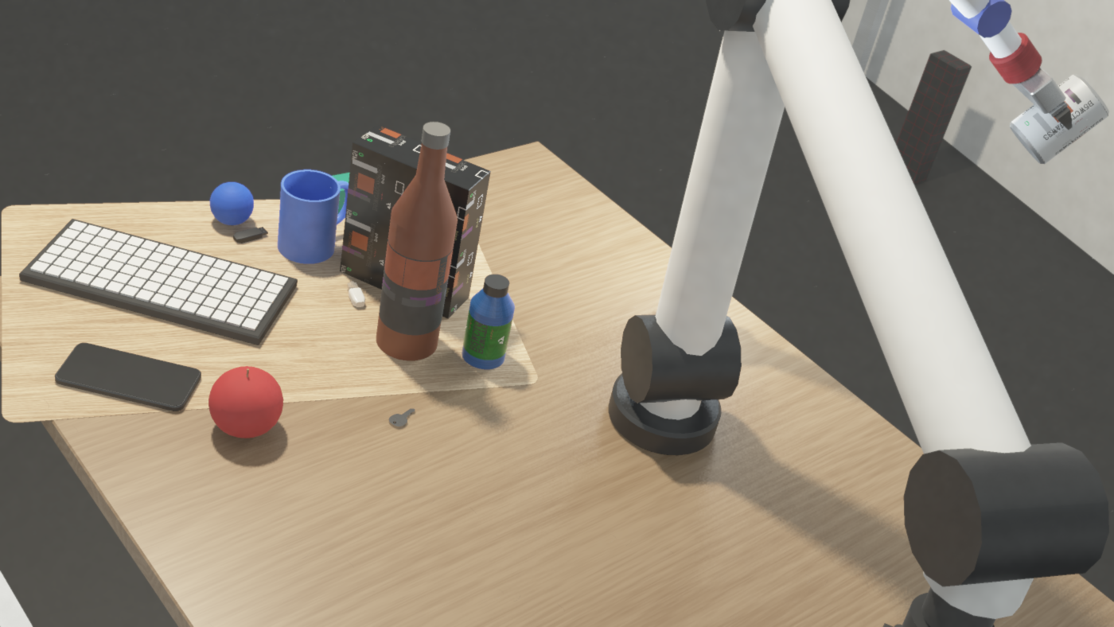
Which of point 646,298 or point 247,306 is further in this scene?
point 646,298

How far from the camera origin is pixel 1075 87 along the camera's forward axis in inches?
71.23

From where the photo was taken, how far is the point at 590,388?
5.400 ft

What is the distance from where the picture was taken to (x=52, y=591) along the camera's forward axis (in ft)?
7.72

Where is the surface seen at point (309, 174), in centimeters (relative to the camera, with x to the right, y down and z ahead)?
(-32.0, -18.0, 174.4)

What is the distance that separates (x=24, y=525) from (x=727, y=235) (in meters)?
1.61

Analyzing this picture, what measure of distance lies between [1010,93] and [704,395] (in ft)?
9.62

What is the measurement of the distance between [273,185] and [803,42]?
2446mm

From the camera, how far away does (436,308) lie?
159.4 centimetres

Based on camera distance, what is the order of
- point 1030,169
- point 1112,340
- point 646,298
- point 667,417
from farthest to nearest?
point 1030,169, point 1112,340, point 646,298, point 667,417

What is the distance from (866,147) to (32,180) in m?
2.66

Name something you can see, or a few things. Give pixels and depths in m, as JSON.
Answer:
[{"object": "mug", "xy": [309, 216], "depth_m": 1.699}, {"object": "plug", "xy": [250, 235], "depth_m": 1.757}]

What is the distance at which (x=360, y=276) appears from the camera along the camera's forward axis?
1.73 m

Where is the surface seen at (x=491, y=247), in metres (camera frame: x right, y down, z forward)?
(-0.090, -0.090, 1.848)

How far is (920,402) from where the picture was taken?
104.9 cm

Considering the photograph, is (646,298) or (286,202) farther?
(646,298)

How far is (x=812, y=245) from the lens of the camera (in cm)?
371.2

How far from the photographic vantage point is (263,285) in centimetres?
166.5
